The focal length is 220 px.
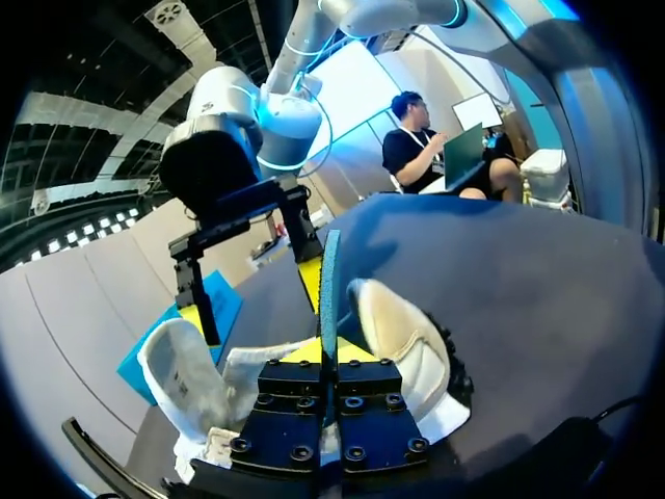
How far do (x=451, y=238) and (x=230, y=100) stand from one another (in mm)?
365

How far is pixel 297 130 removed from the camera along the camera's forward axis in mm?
278

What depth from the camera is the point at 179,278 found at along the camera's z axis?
15.2 centimetres

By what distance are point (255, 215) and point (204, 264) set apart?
8.613 feet

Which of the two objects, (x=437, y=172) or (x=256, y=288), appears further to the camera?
(x=437, y=172)

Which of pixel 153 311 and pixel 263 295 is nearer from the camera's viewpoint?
pixel 263 295

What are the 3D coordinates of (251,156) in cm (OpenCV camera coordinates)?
(-7.1, -8.9, 17.7)

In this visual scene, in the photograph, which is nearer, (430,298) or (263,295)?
(430,298)

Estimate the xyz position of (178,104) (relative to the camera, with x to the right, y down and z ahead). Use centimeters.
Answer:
(-345.6, -340.2, 318.6)

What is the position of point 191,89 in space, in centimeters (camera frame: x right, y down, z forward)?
(-304.0, -360.1, 304.7)

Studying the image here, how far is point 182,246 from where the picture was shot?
16.0cm

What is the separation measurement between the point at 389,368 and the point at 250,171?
0.525 ft

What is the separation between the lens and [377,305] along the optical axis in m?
0.10

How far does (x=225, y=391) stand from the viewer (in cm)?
13.1

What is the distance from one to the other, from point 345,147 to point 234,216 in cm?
193.0

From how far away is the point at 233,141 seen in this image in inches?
4.87

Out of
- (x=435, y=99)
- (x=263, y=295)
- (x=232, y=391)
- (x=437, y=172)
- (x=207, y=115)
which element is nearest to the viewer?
(x=207, y=115)

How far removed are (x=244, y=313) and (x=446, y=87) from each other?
2.91 m

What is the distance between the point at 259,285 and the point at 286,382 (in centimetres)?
70.3

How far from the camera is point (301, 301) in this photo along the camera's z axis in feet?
1.42

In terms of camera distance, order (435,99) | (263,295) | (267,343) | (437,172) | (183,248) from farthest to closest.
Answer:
(435,99) → (437,172) → (263,295) → (267,343) → (183,248)

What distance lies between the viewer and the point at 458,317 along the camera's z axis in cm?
18.9

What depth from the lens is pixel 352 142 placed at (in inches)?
70.90
